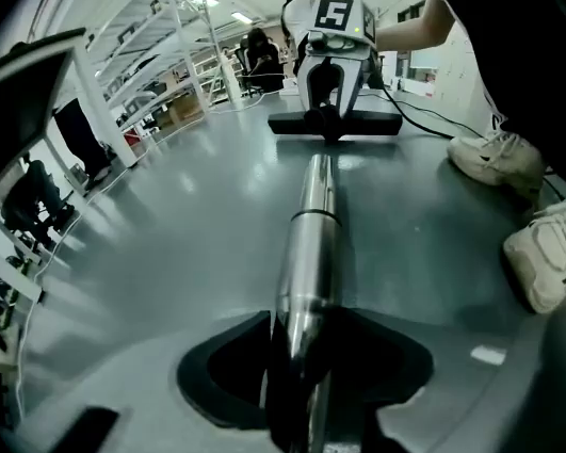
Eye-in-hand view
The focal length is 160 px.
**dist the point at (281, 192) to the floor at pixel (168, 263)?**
approximately 17.6 centimetres

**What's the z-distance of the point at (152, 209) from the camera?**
approximately 28.4 centimetres

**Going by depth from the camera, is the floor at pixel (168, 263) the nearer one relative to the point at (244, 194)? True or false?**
true

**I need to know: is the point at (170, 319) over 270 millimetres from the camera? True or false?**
false

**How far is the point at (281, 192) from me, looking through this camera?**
approximately 22.3 centimetres

